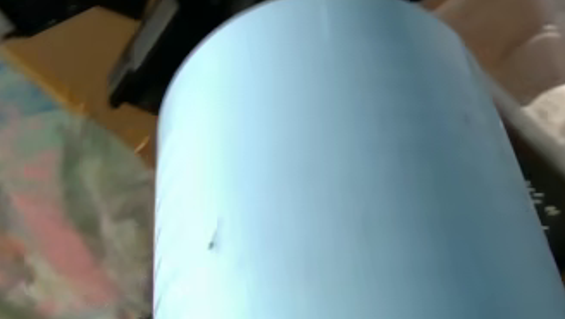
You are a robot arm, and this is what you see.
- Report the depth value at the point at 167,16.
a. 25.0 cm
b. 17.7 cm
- b. 17.7 cm
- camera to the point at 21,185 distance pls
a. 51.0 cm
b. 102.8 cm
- b. 102.8 cm
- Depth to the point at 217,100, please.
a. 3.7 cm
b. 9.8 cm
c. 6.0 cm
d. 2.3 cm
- b. 9.8 cm
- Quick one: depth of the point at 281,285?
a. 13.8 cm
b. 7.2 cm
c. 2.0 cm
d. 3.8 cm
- b. 7.2 cm
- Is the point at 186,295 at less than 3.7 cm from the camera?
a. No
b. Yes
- a. No
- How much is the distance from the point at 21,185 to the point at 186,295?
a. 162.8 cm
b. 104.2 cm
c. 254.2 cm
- b. 104.2 cm
